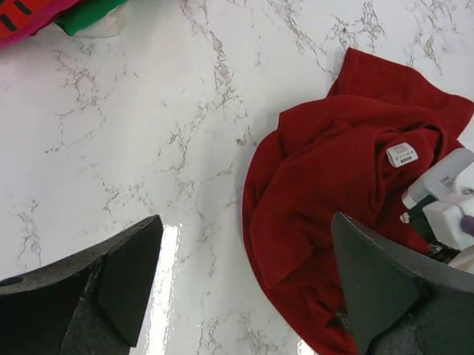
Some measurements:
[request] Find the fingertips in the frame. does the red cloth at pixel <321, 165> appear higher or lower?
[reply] In the frame, the red cloth at pixel <321, 165> appears higher than the fingertips.
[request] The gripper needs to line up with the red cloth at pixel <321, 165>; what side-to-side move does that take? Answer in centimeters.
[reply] Best guess: 6.5 cm right.
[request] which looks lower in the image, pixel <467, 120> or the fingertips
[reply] In the image, the fingertips appear lower than pixel <467, 120>.
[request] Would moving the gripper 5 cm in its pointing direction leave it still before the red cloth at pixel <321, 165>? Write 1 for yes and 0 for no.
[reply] 1
